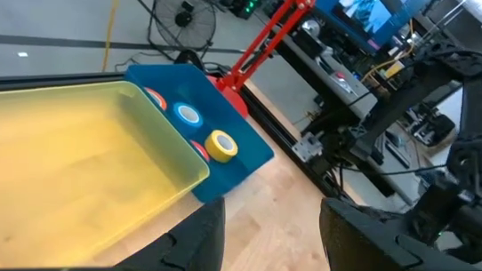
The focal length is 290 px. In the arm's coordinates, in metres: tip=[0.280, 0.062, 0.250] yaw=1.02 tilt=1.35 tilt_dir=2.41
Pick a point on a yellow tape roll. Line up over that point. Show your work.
Yellow tape roll: at (220, 147)
Where the gripper would land: below the picture
Error right in the picture ≈ 0.095 m
Error up in the picture ≈ 0.361 m
Picture right, in the arm's axes = (cos(yaw), sin(yaw)) = (cos(1.02), sin(1.02)) = (0.523, 0.852)
Picture up, in the arm's axes = (-sin(yaw), cos(yaw)) = (-0.852, 0.523)
Move = error right · picture right + error up · picture up = 0.095 · (0.523, 0.852) + 0.361 · (-0.852, 0.523) = (-0.258, 0.270) m
Goal = tip + move = (0.280, 0.062) + (-0.258, 0.270) = (0.022, 0.332) m
Distance to move = √((-0.258)² + 0.270²) = 0.373 m
Lined up already (within 0.02 m)? 0.373 ≥ 0.02, so no
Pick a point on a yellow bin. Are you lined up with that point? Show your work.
Yellow bin: at (78, 163)
Where the gripper would land: below the picture
Error right in the picture ≈ -0.086 m
Error up in the picture ≈ 0.208 m
Picture right, in the arm's axes = (cos(yaw), sin(yaw)) = (cos(1.02), sin(1.02)) = (0.523, 0.852)
Picture up, in the arm's axes = (-sin(yaw), cos(yaw)) = (-0.852, 0.523)
Move = error right · picture right + error up · picture up = -0.086 · (0.523, 0.852) + 0.208 · (-0.852, 0.523) = (-0.222, 0.036) m
Goal = tip + move = (0.280, 0.062) + (-0.222, 0.036) = (0.058, 0.098) m
Distance to move = √((-0.222)² + 0.036²) = 0.225 m
Lined up (within 0.02 m)? 0.225 ≥ 0.02, so no
